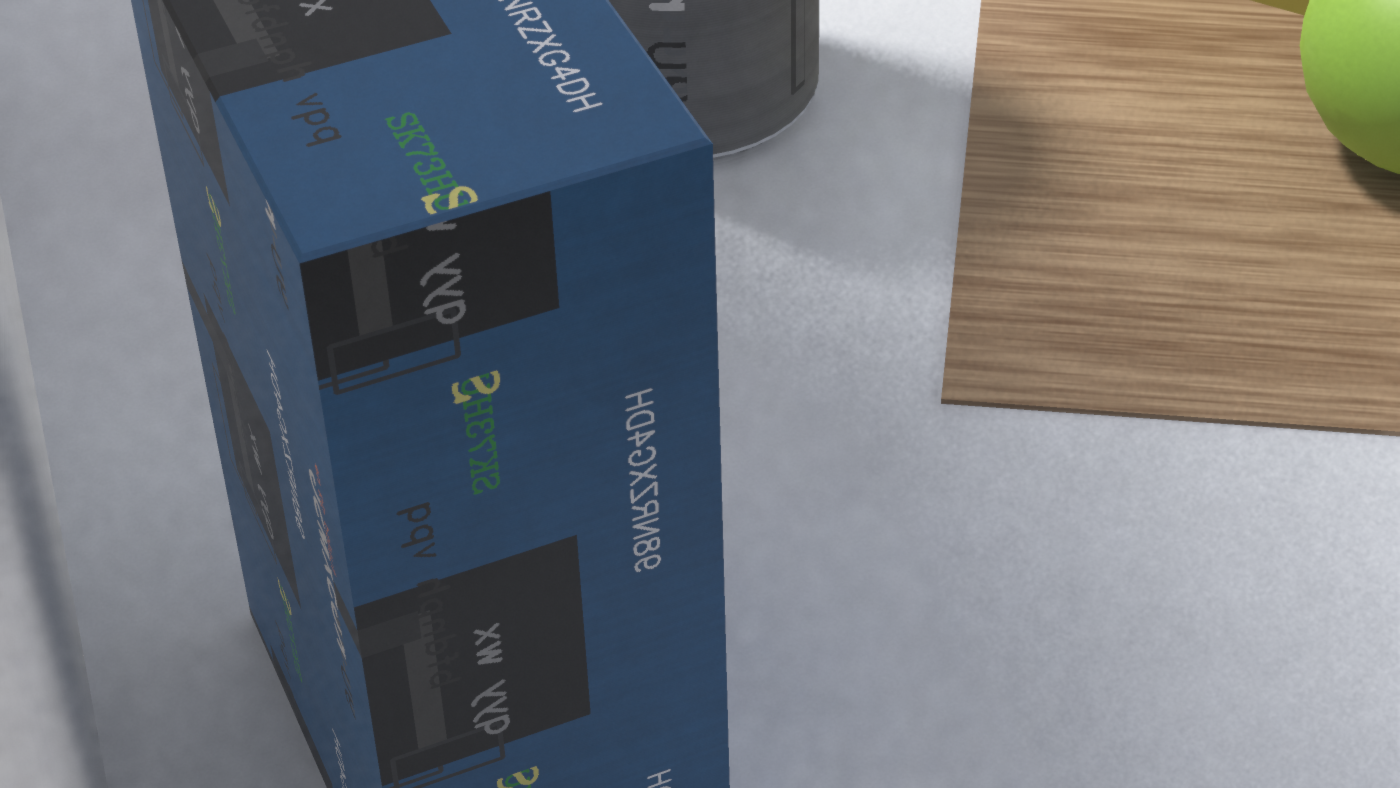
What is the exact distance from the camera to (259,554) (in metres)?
0.510

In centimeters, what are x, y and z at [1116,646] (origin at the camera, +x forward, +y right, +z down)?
(54.1, 8.0, 4.8)

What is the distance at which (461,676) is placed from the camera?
441 millimetres

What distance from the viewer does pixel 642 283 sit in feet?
1.324

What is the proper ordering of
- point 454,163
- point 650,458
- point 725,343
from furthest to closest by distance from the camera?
1. point 725,343
2. point 650,458
3. point 454,163

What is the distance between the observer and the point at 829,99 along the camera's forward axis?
0.670 metres

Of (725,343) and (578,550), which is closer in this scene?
(578,550)

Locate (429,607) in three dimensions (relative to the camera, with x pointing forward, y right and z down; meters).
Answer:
(0.428, -0.041, 0.032)

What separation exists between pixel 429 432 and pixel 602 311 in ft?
0.100

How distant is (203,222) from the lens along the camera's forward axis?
450 millimetres

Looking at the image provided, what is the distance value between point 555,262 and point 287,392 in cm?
5.2

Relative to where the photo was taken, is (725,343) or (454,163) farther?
(725,343)

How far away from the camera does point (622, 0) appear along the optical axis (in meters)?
0.619

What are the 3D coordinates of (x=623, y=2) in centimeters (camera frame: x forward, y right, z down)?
(62.0, -1.7, -8.6)

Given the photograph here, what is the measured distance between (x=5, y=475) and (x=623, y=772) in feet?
0.404

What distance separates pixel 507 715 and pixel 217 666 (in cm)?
11.0

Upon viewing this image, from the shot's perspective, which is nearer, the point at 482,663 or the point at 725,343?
the point at 482,663

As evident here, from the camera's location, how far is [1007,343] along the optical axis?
603mm

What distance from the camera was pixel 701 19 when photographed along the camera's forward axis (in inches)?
24.45

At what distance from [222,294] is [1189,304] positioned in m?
0.241

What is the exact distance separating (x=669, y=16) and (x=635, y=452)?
0.215 m

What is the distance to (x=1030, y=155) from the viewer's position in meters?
0.650

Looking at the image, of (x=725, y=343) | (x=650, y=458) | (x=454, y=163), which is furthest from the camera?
(x=725, y=343)
